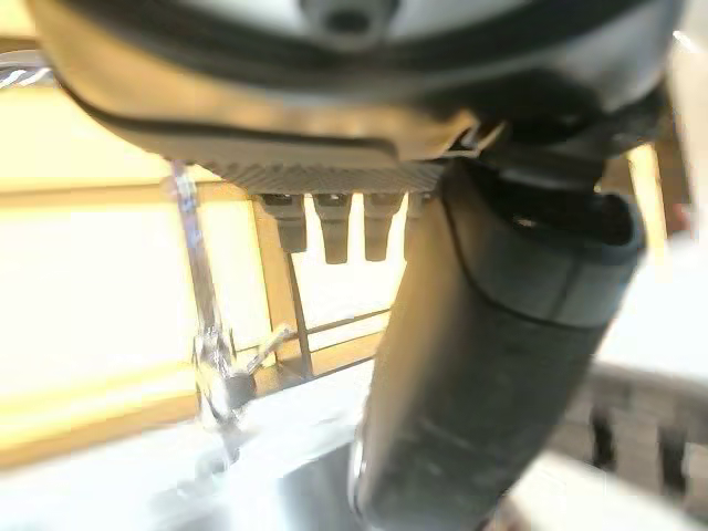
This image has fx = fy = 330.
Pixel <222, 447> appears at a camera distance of 30.7 cm.
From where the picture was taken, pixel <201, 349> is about 32.1 cm away.
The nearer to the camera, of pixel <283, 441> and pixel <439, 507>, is pixel <439, 507>.
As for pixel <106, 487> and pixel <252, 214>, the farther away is pixel <252, 214>.
